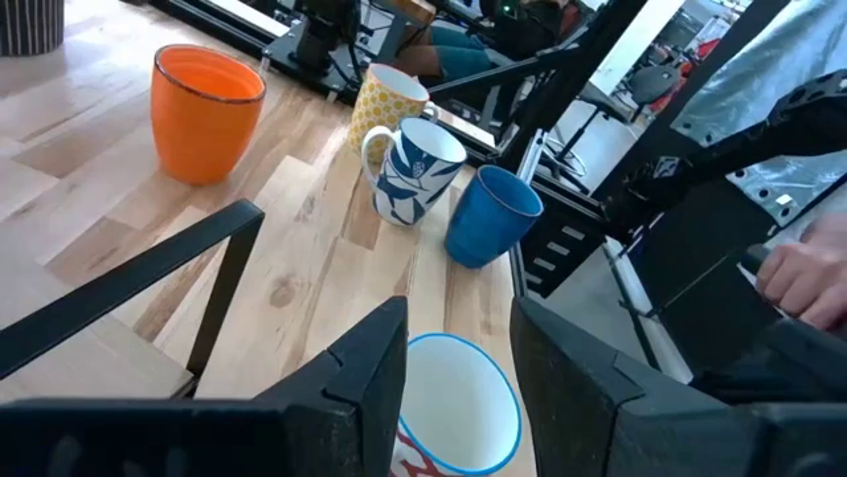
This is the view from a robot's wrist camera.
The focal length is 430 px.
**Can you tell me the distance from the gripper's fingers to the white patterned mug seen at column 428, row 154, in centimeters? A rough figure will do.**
Distance is 36 cm.

